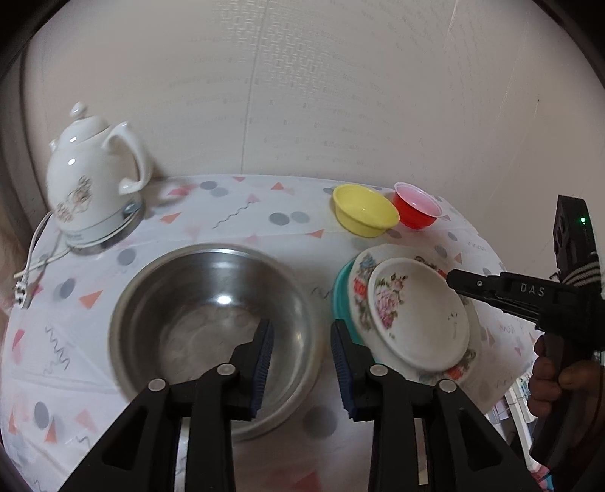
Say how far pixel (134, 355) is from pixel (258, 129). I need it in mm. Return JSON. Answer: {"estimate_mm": 390}
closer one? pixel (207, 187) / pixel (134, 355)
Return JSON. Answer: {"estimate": "pixel (134, 355)"}
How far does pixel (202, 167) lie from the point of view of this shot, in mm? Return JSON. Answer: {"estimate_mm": 382}
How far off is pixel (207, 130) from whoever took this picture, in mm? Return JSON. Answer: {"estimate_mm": 331}
